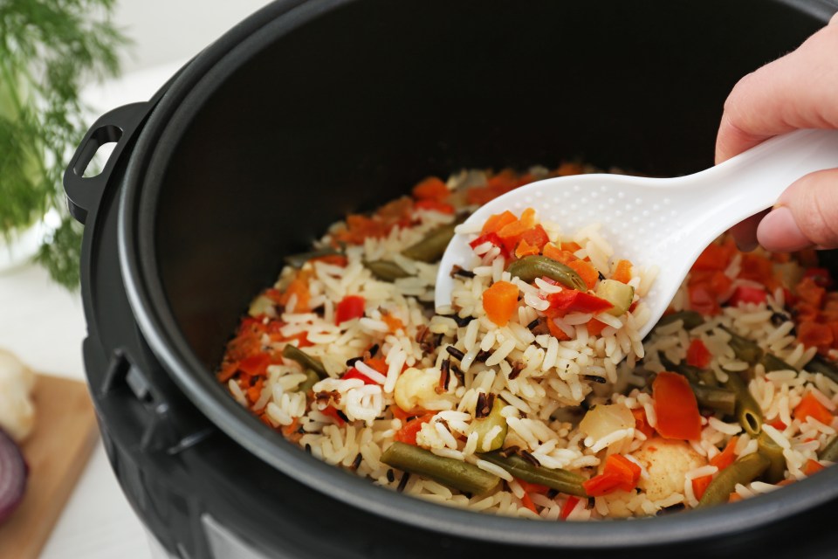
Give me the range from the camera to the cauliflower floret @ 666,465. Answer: Roughly 16.7 inches from the viewpoint.
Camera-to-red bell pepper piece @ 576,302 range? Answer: Approximately 16.4 inches.
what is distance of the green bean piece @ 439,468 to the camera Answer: Somewhere near 16.0 inches.
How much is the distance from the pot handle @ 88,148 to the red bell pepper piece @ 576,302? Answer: About 6.2 inches apart.
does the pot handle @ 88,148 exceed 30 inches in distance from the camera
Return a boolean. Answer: false
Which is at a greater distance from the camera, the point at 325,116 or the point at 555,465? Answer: The more distant is the point at 325,116.
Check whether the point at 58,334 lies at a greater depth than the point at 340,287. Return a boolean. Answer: true
